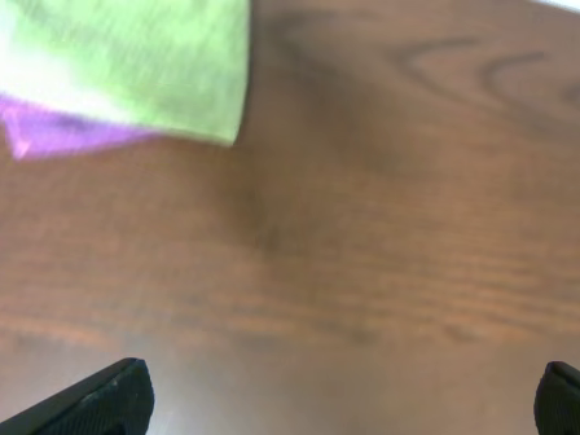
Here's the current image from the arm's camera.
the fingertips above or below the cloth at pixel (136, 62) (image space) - Below.
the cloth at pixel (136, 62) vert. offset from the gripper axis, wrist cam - 54mm up.
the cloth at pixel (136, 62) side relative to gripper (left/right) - Left.
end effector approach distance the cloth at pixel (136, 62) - 196mm.
